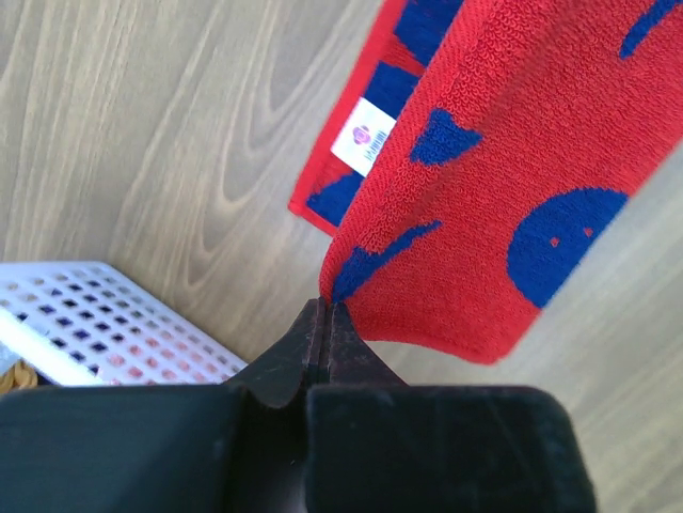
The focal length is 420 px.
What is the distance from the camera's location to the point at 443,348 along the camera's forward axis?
0.179m

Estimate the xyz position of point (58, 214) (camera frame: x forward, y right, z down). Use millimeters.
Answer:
(274, -190, -32)

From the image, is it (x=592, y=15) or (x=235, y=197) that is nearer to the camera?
(x=592, y=15)

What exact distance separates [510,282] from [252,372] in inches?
4.96

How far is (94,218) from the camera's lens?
0.267 m

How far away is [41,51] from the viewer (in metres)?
0.240

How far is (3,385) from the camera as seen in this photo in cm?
20.9

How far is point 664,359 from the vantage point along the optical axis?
19.7cm

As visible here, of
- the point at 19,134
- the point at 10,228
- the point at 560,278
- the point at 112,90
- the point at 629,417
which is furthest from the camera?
the point at 10,228

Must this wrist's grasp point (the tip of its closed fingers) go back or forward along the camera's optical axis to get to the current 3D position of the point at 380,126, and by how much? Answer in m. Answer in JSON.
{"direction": "forward", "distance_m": 0.047}

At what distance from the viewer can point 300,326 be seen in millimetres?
115

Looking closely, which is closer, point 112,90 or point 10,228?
point 112,90

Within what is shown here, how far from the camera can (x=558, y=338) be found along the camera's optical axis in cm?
20.8

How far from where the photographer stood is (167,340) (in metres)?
0.228

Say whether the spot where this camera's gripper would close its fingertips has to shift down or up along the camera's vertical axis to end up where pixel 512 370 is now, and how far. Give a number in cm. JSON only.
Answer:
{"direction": "down", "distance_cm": 4.1}

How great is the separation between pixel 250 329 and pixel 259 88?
0.140 metres

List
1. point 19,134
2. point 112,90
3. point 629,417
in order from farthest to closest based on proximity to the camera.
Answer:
point 19,134 → point 112,90 → point 629,417

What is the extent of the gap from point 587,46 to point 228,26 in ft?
0.527

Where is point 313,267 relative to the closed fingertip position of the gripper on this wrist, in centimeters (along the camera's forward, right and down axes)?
(8.5, -1.2, -1.3)

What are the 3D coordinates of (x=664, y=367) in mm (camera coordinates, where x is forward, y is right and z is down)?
(198, 153, 50)

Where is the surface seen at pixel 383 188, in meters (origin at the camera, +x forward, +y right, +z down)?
(0.133, 0.012, -0.023)

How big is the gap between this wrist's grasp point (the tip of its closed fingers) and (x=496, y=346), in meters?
0.083

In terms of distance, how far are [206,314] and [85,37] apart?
0.171 metres

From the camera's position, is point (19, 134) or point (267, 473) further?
point (19, 134)

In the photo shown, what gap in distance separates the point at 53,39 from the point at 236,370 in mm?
215

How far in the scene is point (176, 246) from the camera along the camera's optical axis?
25.5 centimetres

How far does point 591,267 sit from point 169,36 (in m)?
0.240
